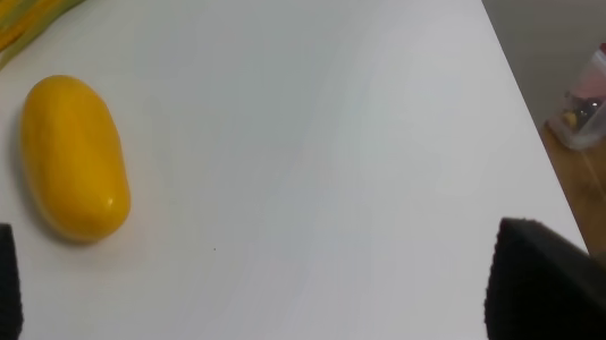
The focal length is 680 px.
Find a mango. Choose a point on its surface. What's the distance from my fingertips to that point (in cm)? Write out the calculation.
Where the fingertips would meet: at (266, 276), depth ≈ 12.0 cm
Mango: at (74, 158), depth ≈ 38.1 cm
Ahead = object depth − fingertip depth = 38.1 − 12.0 = 26.1 cm
Right of the fingertips ≈ -9.7 cm
Down from the fingertips ≈ 0.1 cm
Total distance = √(ahead² + right² + down²) = √(26.1² + (-9.7)² + 0.1²) = 27.8 cm
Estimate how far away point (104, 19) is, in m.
0.508
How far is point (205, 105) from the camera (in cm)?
45.8
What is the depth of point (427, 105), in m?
0.469
